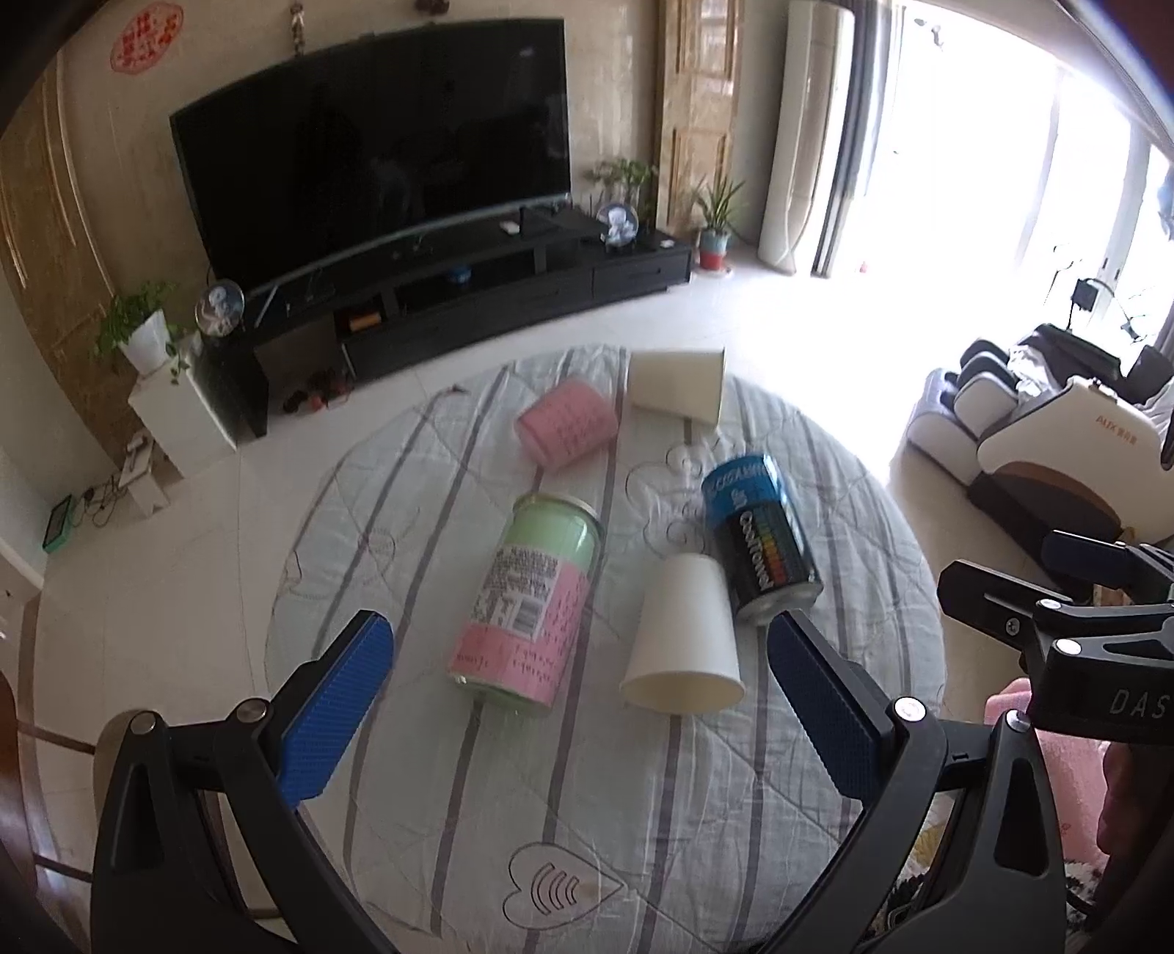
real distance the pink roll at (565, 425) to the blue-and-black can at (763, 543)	18 centimeters
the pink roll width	8 centimeters
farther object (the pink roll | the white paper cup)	the pink roll
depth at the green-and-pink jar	25 centimeters
